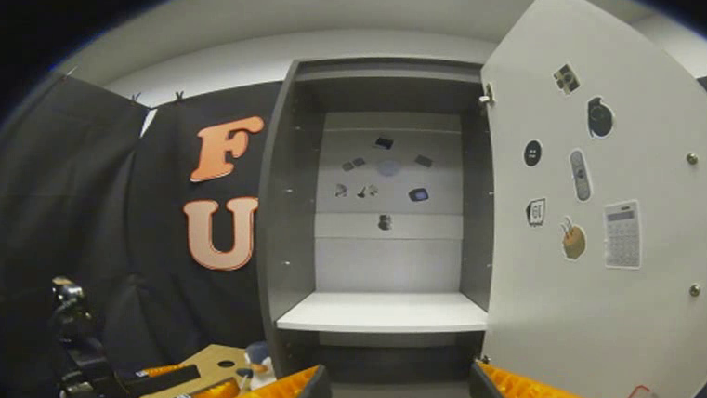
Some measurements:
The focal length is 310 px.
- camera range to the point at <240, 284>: 1033 mm
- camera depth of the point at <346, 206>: 837 mm
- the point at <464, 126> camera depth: 792 mm
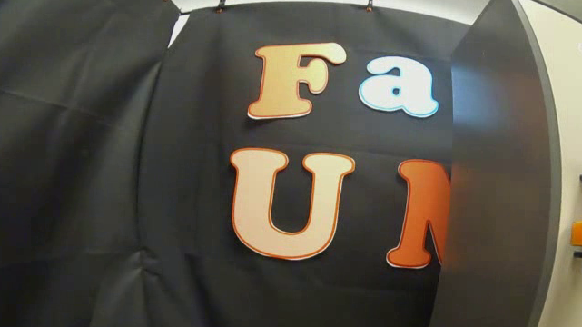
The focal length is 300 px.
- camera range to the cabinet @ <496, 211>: 342 mm
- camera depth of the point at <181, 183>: 791 mm
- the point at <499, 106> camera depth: 364 mm
